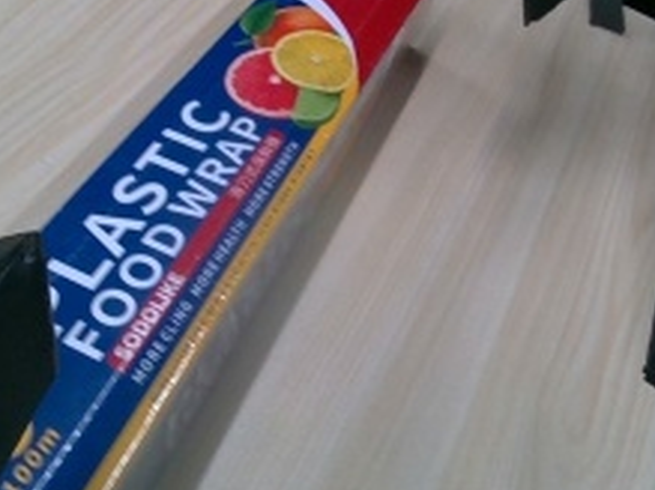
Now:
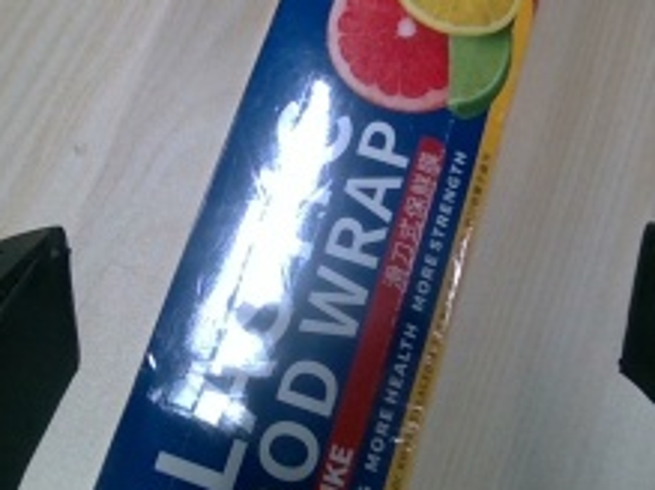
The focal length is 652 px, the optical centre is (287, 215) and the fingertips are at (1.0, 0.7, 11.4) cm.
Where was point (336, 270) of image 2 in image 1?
[200, 183]
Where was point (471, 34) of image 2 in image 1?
[313, 89]
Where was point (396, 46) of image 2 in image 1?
[267, 86]
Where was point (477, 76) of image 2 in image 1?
[313, 109]
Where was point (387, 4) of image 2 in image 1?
[266, 67]
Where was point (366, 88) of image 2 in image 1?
[243, 102]
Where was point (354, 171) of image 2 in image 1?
[224, 138]
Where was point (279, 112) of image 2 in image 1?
[187, 103]
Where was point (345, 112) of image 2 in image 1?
[227, 110]
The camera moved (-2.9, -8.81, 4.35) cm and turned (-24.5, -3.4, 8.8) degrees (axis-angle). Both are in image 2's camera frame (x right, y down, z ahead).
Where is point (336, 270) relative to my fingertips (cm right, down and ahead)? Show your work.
In image 1: (200, 183)
Lens distortion: small
Without the rotation = (200, 183) rotated by (24.5, 3.4, -8.8) degrees = (204, -106)
Shift in y = -106 − 270 = -376 px
Pixels from centre = -106 − 215 = -321 px
Depth = (focal length × move down − pixels from centre × move ahead) / shift = (652 × (-8.81) − (-321) × 4.35) / (-376) = (-5744.12 − (-1396.35)) / (-376) = -4347.77 / (-376) = 11.6 cm
Right of the camera = (x − centre x) × depth / focal length = (336 − 287) × 11.6 / 652 = 0.9 cm
Down from the camera = (y − centre y) × depth / focal length = (270 − 215) × 11.6 / 652 = 1.0 cm
From the fingertips = (right, down, depth) − fingertips = (0.9, 1.0, 11.6) − (1.0, 0.7, 11.4) = (-0.1, 0.3, 0.2) cm
Between the fingers? yes
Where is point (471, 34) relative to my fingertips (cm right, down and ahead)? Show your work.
In image 1: (313, 89)
Lens distortion: small
Without the rotation = (313, 89) rotated by (24.5, 3.4, -8.8) degrees = (313, -256)
Shift in y = -256 − 34 = -290 px
Pixels from centre = -256 − 215 = -471 px
Depth = (focal length × move down − pixels from centre × move ahead) / shift = (652 × (-8.81) − (-471) × 4.35) / (-290) = (-5744.12 − (-2048.85)) / (-290) = -3695.27 / (-290) = 12.7 cm
Right of the camera = (x − centre x) × depth / focal length = (471 − 287) × 12.7 / 652 = 3.6 cm
Down from the camera = (y − centre y) × depth / focal length = (34 − 215) × 12.7 / 652 = -3.5 cm
From the fingertips = (right, down, depth) − fingertips = (3.6, -3.5, 12.7) − (1.0, 0.7, 11.4) = (2.6, -4.2, 1.3) cm
Between the fingers? no
